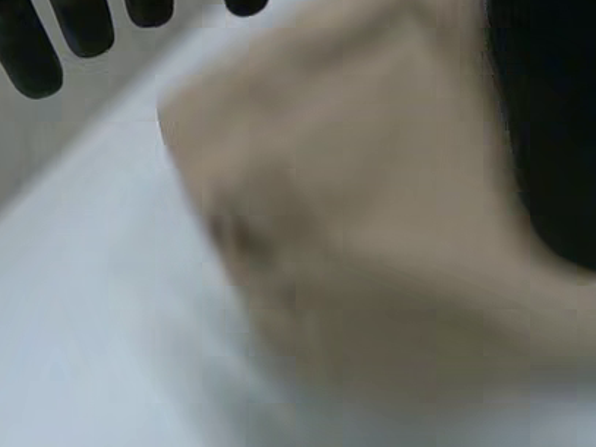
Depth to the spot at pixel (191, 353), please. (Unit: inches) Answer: About 11.4 in
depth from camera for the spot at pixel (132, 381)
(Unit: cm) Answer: About 29.6 cm
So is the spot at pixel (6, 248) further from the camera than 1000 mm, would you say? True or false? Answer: False
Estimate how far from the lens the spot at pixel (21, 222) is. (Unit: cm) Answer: About 56.2 cm
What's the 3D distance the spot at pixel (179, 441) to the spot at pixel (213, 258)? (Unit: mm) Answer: About 110 mm
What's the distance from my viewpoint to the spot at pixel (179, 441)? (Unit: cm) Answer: About 25.5 cm
